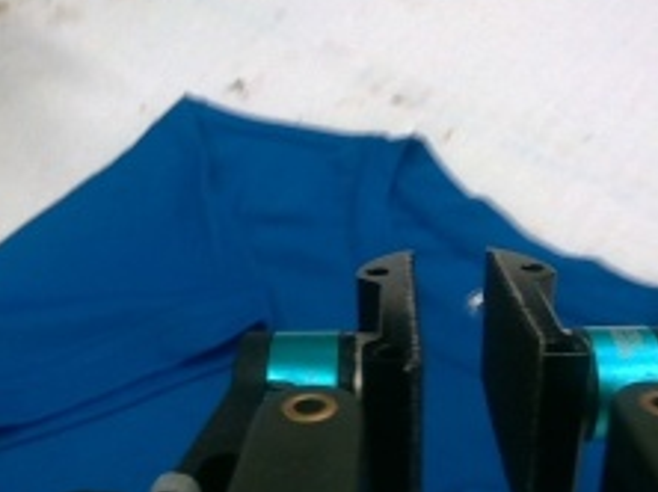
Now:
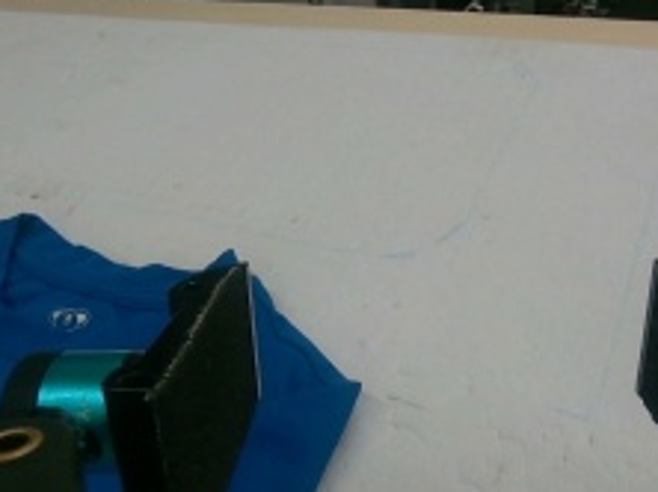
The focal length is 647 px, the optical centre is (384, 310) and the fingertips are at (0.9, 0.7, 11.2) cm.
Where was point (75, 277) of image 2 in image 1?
[479, 241]
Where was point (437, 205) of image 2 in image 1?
out of view
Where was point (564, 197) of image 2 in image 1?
out of view
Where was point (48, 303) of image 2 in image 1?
[452, 271]
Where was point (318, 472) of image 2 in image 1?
out of view
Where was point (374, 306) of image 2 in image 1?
out of view
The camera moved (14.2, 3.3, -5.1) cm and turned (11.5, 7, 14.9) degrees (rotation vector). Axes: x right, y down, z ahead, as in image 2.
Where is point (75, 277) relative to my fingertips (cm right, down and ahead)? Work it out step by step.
In image 1: (479, 241)
Lens distortion: small
Corrected for the turn = (479, 241) rotated by (-11.5, -7, -14.9) degrees = (396, 358)
Parallax in x = 396 - 75 = 321 px
Pixels from centre = 396 - 384 = 12 px
Depth = (focal length * move right - pixels from centre * move ahead) / parallax = (647 * 14.2 - 12 * (-5.1)) / 321 = (9187.4 - (-61.2)) / 321 = 9248.6 / 321 = 28.8 cm
Right of the camera = (x - centre x) * depth / focal length = (75 - 384) * 28.8 / 647 = -13.8 cm
Down from the camera = (y - centre y) * depth / focal length = (277 - 310) * 28.8 / 647 = -1.5 cm
From the fingertips = (right, down, depth) - fingertips = (-13.8, -1.5, 28.8) - (0.9, 0.7, 11.2) = (-14.7, -2.2, 17.6) cm
Between the fingers? no
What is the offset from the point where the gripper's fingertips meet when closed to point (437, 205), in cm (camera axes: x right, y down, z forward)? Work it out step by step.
In image 1: out of view, so can't triangulate
Estimated depth ~ 28.8 cm
Right of the camera = (x - centre x) * depth / focal length = (437 - 384) * 28.8 / 647 = 2.4 cm
Down from the camera = (y - centre y) * depth / focal length = (205 - 310) * 28.8 / 647 = -4.7 cm
From the fingertips = (right, down, depth) - fingertips = (2.4, -4.7, 28.8) - (0.9, 0.7, 11.2) = (1.5, -5.4, 17.6) cm
Between the fingers? no
